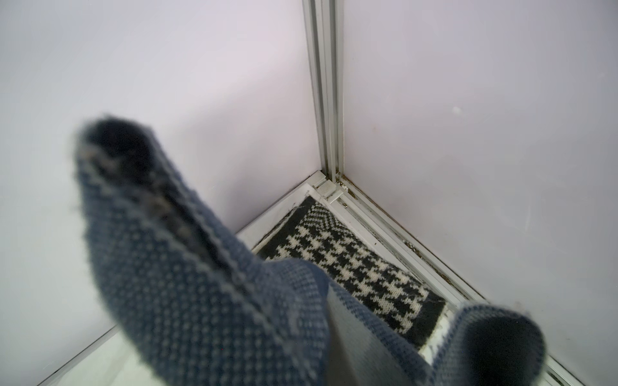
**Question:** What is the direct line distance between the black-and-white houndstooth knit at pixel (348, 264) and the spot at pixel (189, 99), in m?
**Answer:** Taking depth into account, the black-and-white houndstooth knit at pixel (348, 264) and the spot at pixel (189, 99) are 0.264 m apart.

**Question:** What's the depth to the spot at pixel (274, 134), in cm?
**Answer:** From the viewpoint of this photo, the spot at pixel (274, 134) is 32.0 cm away.

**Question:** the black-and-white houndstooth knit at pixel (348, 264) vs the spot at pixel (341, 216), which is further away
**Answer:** Looking at the black-and-white houndstooth knit at pixel (348, 264) and the spot at pixel (341, 216), the one further back is the spot at pixel (341, 216).

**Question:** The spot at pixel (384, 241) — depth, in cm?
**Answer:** In camera coordinates, the spot at pixel (384, 241) has a depth of 34.2 cm.

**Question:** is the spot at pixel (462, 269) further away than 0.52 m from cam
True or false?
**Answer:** False

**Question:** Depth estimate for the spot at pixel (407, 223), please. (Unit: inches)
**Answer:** The spot at pixel (407, 223) has a depth from the camera of 13.8 in.

